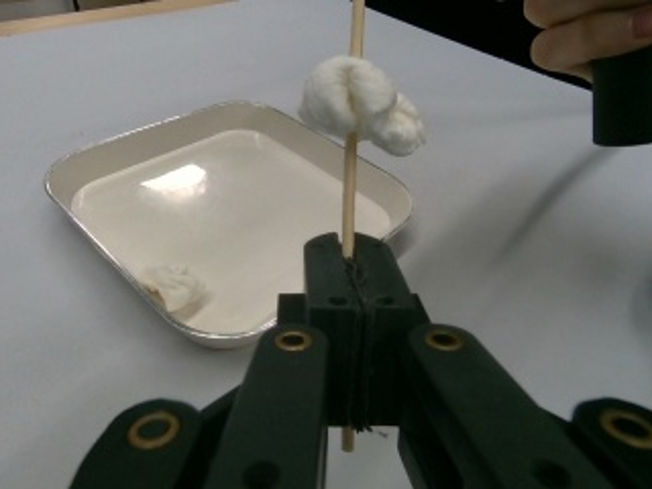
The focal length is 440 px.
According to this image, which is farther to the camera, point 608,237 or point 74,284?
point 608,237

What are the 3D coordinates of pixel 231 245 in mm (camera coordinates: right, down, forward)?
(-48, 1, 219)

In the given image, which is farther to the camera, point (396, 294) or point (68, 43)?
point (68, 43)

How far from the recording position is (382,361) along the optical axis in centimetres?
7.8

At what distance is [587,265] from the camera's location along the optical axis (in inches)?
10.05

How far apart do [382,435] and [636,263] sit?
0.200 meters

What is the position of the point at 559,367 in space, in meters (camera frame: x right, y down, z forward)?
(0.102, 0.054, 0.200)

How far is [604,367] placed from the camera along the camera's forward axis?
8.01 inches

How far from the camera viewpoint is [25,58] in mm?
333

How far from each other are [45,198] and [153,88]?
0.143 meters

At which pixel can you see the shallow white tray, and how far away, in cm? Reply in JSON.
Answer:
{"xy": [72, 172], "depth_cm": 22.3}

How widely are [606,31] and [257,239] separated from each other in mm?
161

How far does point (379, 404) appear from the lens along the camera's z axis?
0.080m

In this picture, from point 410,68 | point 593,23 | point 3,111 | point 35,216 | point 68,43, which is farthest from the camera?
point 410,68

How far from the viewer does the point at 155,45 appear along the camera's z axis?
1.273 feet

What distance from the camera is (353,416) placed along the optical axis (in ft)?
0.268

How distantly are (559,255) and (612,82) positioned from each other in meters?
0.124

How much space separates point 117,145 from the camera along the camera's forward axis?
0.240 meters

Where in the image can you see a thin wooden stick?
[351,194]
